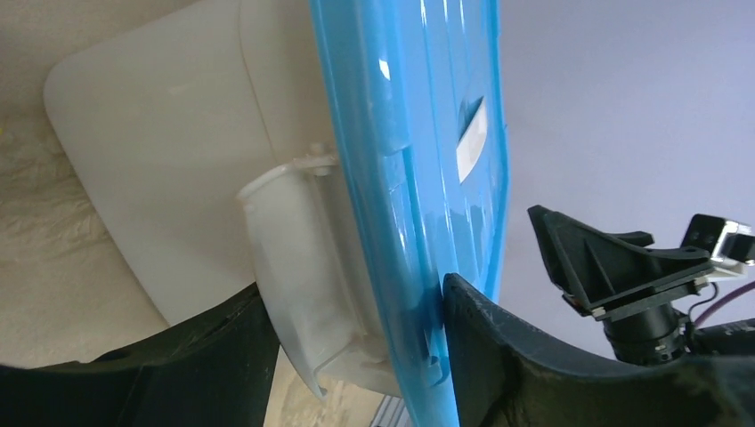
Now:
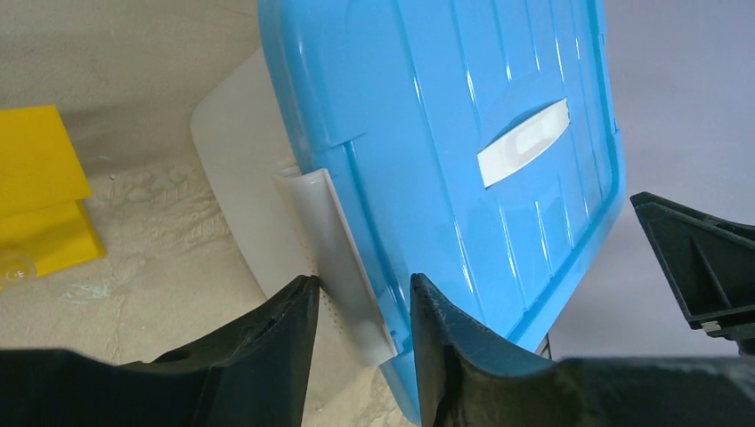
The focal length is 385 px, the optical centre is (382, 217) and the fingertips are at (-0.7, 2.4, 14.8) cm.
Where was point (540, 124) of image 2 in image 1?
[478, 120]
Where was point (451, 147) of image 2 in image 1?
[444, 143]
